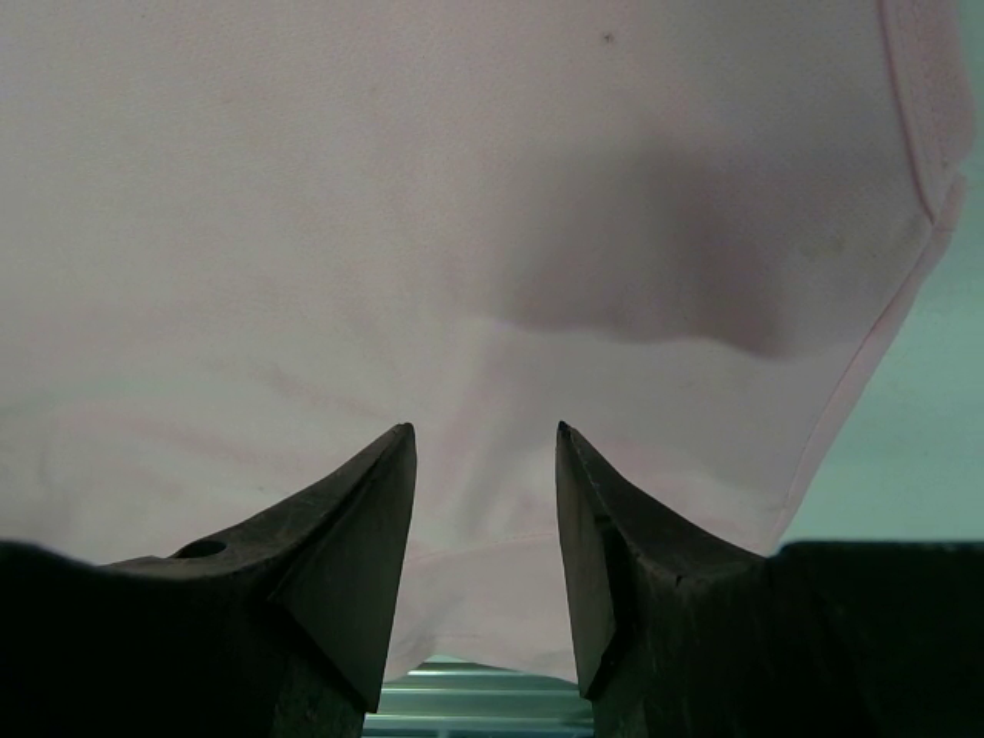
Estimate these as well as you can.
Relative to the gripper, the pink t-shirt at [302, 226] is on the left.
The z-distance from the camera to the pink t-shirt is 17.0 cm.
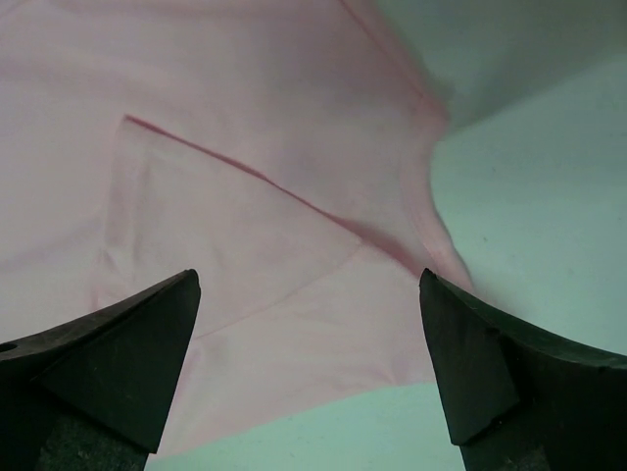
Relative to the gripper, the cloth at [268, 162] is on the left.
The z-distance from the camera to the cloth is 19.0 cm.
